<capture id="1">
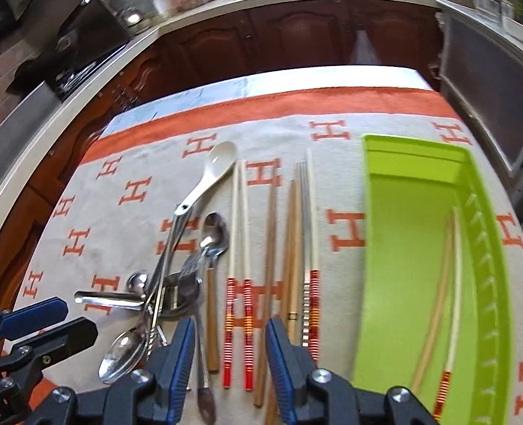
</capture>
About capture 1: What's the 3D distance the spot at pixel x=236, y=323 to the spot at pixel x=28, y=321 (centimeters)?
16.2 cm.

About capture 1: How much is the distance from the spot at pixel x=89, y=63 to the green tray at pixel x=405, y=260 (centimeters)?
118.9 cm.

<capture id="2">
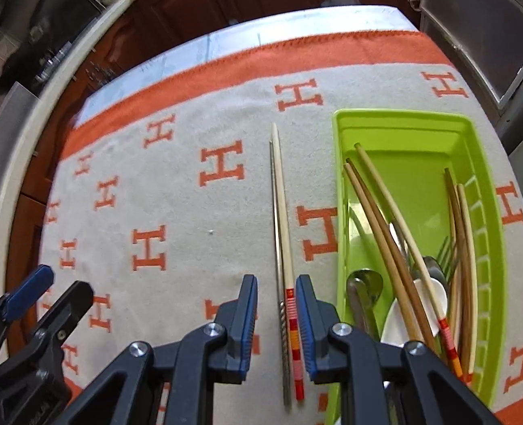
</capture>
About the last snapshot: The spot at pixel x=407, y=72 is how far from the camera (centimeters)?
21.2 cm.

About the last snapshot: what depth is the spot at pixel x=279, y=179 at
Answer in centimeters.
20.8 cm.

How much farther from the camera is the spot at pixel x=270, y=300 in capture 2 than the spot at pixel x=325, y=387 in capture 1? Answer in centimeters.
11.1 cm.

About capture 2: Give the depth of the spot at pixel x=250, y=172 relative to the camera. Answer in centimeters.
22.2 cm.

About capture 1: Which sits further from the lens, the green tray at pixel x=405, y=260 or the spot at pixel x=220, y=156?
The spot at pixel x=220, y=156.

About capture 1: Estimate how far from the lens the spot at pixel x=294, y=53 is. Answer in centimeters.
91.4 cm.

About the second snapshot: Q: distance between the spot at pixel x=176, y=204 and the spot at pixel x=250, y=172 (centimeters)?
8.0 cm.

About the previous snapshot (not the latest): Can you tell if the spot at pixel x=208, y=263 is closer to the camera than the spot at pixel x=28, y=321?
Nope.

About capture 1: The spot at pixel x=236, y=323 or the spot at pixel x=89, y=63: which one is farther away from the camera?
The spot at pixel x=89, y=63.

